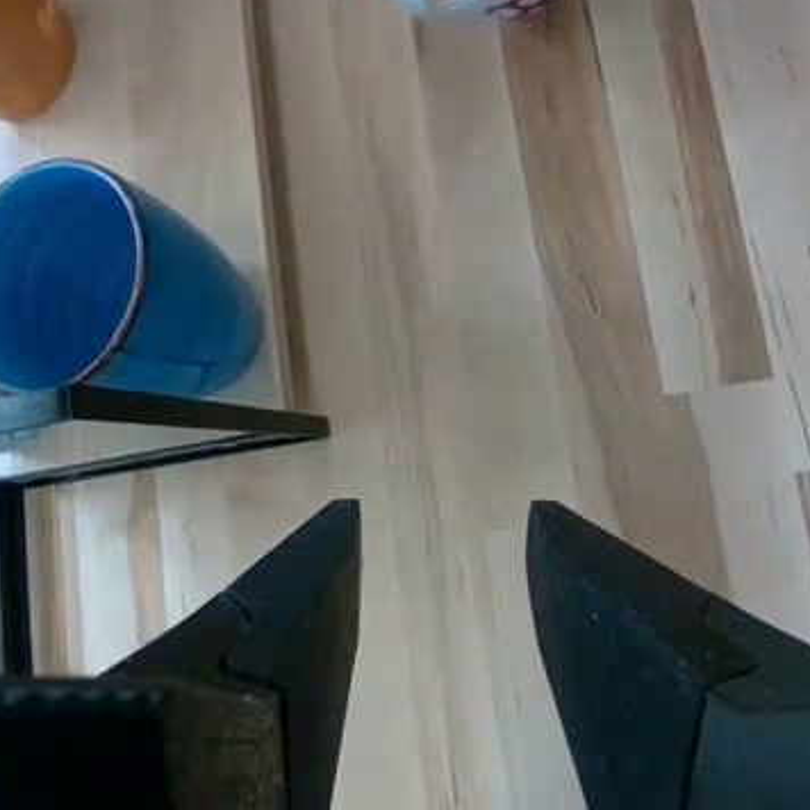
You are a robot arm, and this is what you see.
- position of the plain blue mug wrt camera, x right, y down, z forward, units centimetres?
= (-12.3, -4.7, 31.7)
